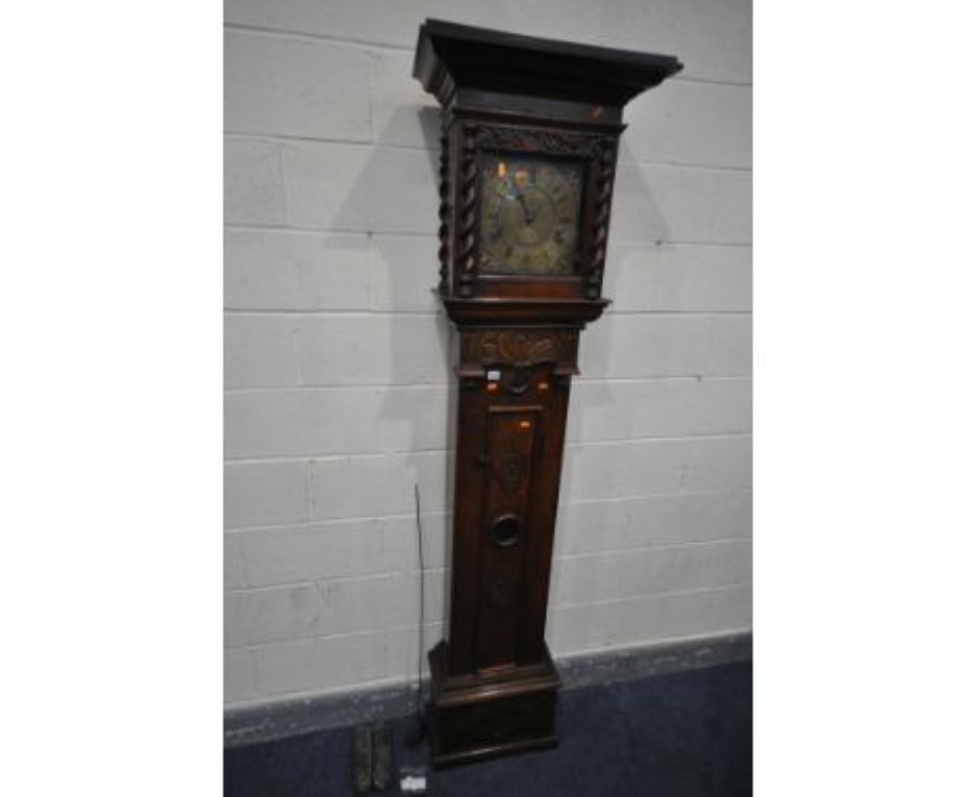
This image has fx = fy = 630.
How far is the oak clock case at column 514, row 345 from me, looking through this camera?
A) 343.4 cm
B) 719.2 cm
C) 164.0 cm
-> C
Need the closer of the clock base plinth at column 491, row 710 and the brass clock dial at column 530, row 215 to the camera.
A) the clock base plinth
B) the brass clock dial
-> B
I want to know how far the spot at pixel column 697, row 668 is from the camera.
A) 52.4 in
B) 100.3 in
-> B
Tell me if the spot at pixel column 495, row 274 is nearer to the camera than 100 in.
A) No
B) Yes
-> B
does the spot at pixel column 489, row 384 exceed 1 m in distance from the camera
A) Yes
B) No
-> A
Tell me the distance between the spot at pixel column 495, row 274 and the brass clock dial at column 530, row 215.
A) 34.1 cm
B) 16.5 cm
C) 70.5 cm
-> B
